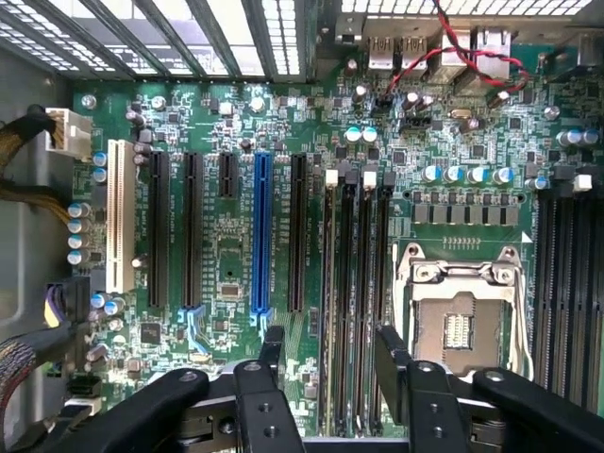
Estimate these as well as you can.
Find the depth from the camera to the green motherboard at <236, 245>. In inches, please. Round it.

It's about 9 in away.

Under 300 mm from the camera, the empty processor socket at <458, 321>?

Yes.

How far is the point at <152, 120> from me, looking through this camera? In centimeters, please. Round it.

That's 22 cm.

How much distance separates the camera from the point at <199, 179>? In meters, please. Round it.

About 0.21 m.

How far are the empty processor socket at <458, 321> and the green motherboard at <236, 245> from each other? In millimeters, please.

approx 137 mm

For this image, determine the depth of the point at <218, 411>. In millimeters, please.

I'd estimate 92 mm.

